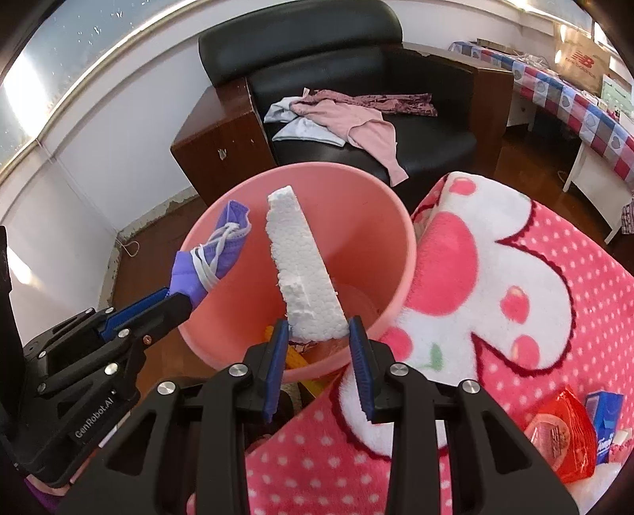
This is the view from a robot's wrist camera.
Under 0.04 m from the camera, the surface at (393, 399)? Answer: No
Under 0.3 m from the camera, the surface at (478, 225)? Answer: Yes
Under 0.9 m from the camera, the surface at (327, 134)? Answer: Yes
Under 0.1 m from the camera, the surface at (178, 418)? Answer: Yes
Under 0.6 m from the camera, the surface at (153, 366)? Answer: No
